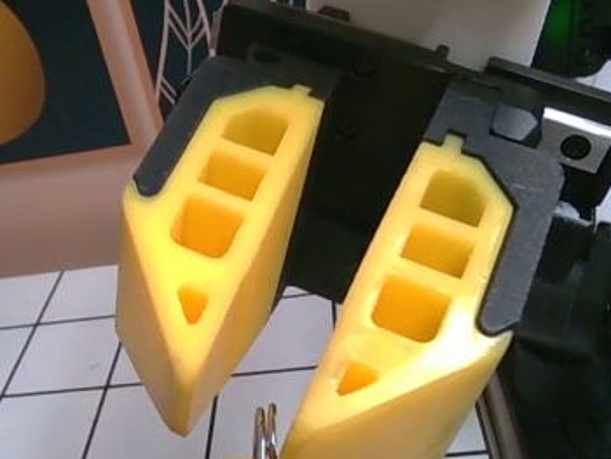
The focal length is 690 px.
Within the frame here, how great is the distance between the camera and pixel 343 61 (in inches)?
5.83

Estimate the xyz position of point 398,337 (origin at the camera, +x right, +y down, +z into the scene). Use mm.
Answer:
(14, 17, 107)

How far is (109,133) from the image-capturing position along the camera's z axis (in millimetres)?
744

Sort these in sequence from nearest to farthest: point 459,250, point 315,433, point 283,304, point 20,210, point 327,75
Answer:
1. point 315,433
2. point 459,250
3. point 327,75
4. point 283,304
5. point 20,210

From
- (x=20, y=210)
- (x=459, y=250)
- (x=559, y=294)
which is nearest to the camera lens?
(x=459, y=250)

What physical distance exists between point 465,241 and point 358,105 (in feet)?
0.154

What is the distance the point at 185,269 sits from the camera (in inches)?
4.34

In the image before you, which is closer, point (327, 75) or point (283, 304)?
point (327, 75)

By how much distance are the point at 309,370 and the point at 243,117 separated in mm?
458

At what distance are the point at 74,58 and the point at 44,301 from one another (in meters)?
0.256

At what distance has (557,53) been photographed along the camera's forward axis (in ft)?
0.839

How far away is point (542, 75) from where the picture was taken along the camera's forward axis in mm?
154

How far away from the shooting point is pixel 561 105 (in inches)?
5.99

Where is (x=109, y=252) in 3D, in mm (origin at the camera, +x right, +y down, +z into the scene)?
(-236, 27, 812)

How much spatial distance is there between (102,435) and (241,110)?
47.2 centimetres

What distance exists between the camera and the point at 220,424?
0.529 m

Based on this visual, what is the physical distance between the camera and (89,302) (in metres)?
0.697

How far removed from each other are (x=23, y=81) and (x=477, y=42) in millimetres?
665

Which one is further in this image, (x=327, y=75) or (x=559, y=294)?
(x=559, y=294)

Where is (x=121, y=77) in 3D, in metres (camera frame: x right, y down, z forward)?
(-0.193, -0.159, 0.712)

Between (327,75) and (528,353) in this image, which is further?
(528,353)

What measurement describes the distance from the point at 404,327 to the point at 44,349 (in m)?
0.594

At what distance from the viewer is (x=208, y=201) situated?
0.118 metres
